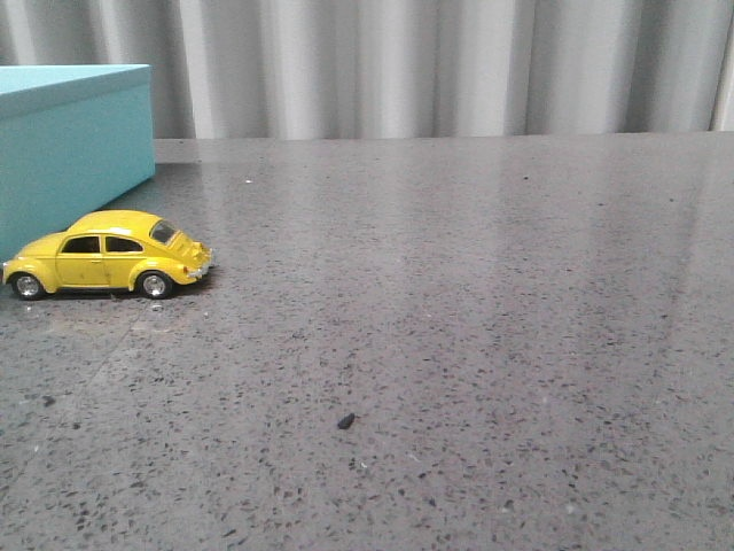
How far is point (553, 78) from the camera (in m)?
0.752
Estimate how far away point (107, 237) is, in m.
0.300
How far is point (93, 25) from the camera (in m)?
0.768
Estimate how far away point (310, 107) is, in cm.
71.0
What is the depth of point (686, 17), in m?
0.686
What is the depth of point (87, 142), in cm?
42.8
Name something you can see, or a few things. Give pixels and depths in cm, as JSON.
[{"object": "grey pleated curtain", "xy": [220, 68], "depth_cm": 70.8}]
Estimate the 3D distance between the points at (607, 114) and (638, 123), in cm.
10.3
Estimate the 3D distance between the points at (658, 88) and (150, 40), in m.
0.664
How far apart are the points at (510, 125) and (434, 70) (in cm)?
13.7
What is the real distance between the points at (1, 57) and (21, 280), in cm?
63.5
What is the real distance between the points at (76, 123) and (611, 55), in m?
0.600
